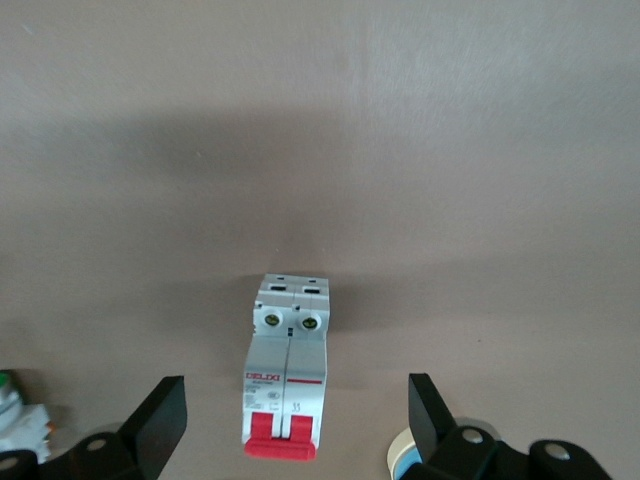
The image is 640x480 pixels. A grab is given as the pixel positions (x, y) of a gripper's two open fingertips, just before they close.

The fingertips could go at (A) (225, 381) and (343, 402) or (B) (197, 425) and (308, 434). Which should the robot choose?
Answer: A

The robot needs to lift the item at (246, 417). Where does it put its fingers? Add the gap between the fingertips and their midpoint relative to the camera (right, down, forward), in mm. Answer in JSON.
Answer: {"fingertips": [[230, 358], [347, 367]], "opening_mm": 60, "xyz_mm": [-17, 62, 197]}

